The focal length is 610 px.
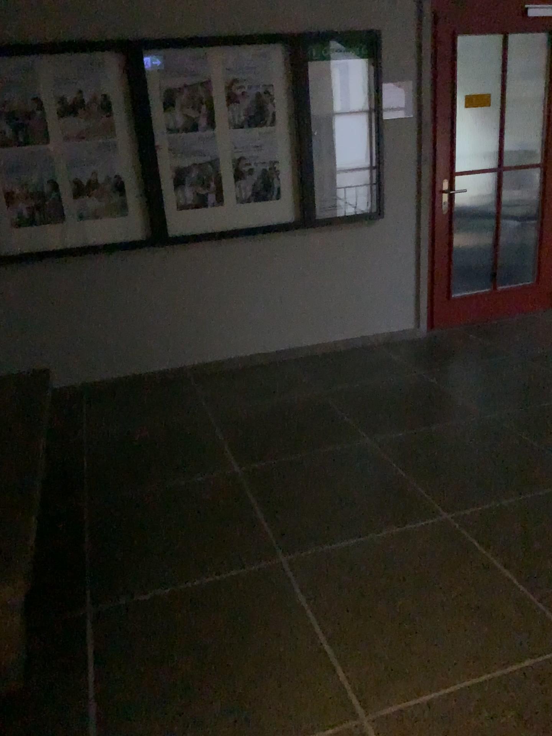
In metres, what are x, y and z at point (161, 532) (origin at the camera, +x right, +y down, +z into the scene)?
(-0.45, 0.68, 2.42)

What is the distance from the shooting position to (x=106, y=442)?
3221mm

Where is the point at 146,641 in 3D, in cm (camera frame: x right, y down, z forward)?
(-39, 86, 187)

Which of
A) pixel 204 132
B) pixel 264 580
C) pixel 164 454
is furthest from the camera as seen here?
pixel 204 132

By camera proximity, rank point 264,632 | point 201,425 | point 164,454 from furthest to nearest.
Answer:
point 201,425, point 164,454, point 264,632

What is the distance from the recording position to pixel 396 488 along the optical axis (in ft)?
8.49

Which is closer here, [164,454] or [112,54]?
[164,454]

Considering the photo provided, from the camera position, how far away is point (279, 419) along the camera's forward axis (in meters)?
3.32

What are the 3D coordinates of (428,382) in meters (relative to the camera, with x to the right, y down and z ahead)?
(0.92, 0.13, 3.66)

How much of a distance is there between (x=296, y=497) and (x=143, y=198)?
2.06 m

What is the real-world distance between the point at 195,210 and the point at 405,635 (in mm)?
2758

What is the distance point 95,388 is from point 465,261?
2905 millimetres

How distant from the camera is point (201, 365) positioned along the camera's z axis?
161 inches

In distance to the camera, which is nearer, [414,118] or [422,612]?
[422,612]

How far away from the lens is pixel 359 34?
12.3 feet

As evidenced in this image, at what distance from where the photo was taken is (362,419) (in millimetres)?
3250

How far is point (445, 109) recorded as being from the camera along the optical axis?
161 inches

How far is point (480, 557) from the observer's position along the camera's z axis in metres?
2.12

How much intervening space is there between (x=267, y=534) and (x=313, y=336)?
212 cm

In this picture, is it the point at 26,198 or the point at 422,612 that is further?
the point at 26,198

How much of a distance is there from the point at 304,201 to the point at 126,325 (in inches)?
55.1

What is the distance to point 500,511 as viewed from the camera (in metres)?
2.36

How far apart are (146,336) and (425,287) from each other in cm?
200
